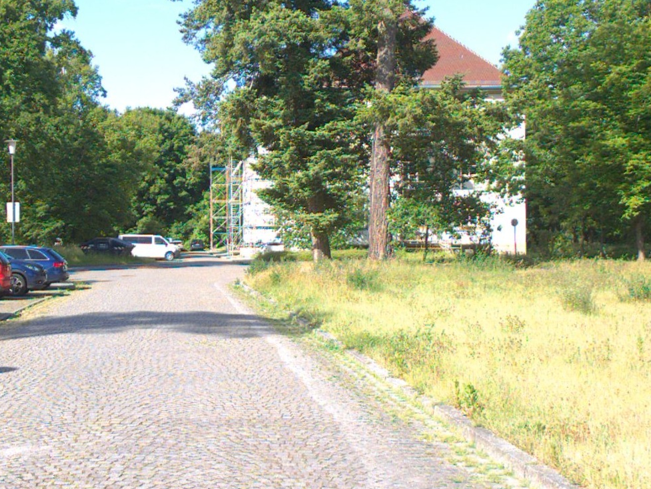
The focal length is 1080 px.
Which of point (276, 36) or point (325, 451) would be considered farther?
point (276, 36)

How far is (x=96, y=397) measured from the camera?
34.8ft

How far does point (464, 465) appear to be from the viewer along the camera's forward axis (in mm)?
8133

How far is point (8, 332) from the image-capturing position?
62.8ft

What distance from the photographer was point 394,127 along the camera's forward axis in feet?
140

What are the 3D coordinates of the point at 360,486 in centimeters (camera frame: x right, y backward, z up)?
(22, -708, -150)

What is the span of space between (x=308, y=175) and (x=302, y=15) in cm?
607

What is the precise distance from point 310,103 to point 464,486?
1481 inches

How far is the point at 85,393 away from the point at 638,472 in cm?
586

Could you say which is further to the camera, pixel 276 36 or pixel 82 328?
pixel 276 36

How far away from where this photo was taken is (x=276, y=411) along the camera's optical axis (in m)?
10.1

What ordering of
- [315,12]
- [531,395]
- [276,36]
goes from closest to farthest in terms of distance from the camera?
[531,395], [276,36], [315,12]

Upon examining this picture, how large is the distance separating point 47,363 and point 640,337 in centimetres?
845

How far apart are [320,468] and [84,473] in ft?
5.34

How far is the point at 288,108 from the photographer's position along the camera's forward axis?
4441 centimetres

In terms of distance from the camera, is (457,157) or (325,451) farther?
(457,157)

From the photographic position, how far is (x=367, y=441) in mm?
8770

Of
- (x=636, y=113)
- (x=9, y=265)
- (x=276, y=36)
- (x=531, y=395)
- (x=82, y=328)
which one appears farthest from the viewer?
(x=636, y=113)

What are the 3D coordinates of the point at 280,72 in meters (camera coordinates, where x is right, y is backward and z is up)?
(-1.94, -46.09, 7.01)

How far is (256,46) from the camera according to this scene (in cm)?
4131

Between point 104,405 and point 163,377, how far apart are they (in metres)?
2.11

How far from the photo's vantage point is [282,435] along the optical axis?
8.93 m

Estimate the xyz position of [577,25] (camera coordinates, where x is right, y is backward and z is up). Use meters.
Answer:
(14.93, -66.16, 12.48)
